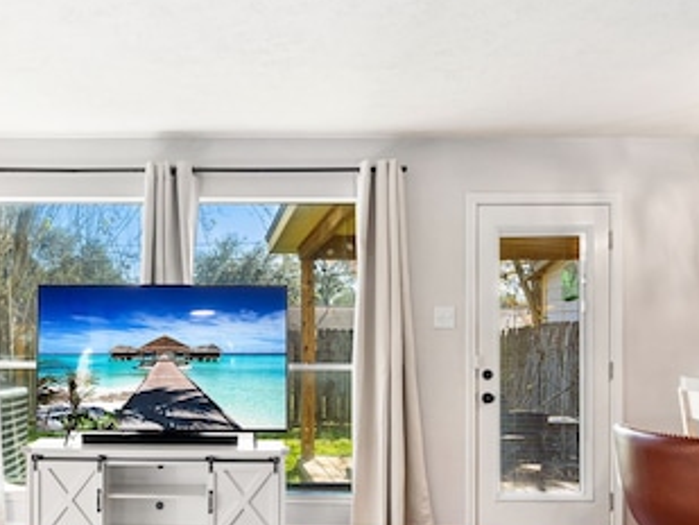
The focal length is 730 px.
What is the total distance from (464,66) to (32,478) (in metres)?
2.93

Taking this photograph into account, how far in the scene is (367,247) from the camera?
14.7ft

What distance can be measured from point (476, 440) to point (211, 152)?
2356 millimetres

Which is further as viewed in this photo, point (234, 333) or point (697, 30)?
point (234, 333)

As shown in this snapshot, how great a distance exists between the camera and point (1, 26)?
276cm

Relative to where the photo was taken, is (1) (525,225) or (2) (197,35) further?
(1) (525,225)

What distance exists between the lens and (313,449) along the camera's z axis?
4.52 metres

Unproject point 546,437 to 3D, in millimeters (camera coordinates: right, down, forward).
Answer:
(1153, 1074, 4656)

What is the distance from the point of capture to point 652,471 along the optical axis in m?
1.64

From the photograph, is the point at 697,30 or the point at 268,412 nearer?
the point at 697,30

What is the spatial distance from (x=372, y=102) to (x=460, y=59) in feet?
2.08

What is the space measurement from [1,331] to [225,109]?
6.46 feet

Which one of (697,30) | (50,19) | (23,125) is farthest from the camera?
(23,125)

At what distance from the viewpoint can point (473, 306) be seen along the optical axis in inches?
183

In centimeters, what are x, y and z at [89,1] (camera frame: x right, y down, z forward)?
(-94, -95, 262)

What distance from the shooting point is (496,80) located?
3.73m

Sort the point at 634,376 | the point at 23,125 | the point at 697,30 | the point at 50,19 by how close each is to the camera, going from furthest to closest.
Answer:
the point at 634,376 > the point at 23,125 > the point at 697,30 > the point at 50,19

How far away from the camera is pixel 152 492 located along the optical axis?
12.7 ft

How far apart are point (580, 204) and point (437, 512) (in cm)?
204

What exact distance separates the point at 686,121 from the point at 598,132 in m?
0.43

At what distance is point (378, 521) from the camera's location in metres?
4.25

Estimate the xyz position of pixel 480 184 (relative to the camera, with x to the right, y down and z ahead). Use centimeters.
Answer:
(75, -45, 474)

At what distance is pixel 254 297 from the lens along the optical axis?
4.10m
